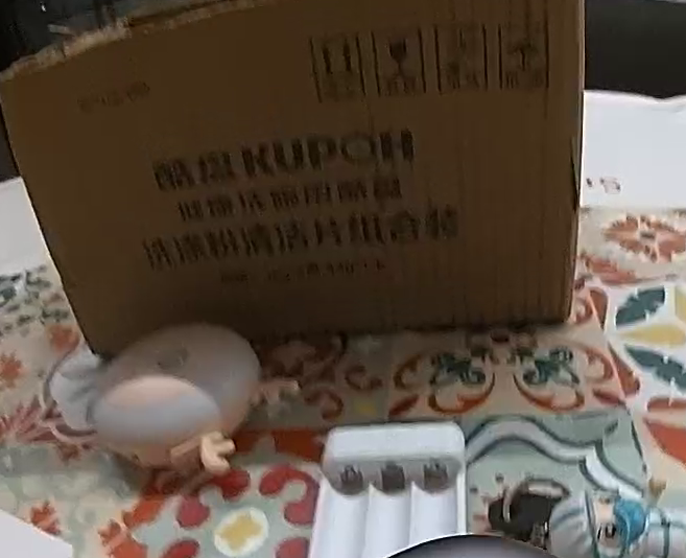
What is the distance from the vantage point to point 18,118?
0.243m

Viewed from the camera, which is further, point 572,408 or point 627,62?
point 627,62

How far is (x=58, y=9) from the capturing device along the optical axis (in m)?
1.545

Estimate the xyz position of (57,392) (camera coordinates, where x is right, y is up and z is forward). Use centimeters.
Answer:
(-14.4, -4.8, 29.8)

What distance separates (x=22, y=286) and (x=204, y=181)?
252mm

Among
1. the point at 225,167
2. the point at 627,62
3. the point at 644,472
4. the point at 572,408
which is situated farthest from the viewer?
the point at 627,62

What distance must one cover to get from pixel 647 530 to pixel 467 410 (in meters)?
0.093

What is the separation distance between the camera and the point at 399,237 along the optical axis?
257 millimetres

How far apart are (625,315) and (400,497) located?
0.146 metres

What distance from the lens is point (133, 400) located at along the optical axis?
22.8 centimetres

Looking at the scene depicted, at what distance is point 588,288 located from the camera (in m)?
0.294

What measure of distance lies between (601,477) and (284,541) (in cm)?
10.8

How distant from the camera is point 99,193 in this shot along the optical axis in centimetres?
25.9

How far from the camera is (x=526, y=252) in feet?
0.831

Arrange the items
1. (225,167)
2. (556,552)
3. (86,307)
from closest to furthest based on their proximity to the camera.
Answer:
(556,552) < (225,167) < (86,307)

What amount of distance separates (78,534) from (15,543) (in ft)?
0.106

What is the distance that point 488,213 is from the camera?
0.246 metres

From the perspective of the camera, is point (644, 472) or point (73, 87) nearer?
point (644, 472)

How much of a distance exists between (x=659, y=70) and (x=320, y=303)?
66.6 centimetres

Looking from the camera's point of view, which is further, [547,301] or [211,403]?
[547,301]

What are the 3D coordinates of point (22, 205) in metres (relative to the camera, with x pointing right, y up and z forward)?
(-0.337, 0.096, 0.621)

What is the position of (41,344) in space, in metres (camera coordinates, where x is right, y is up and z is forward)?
(-0.176, -0.027, 0.346)

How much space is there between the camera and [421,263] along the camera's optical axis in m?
0.262
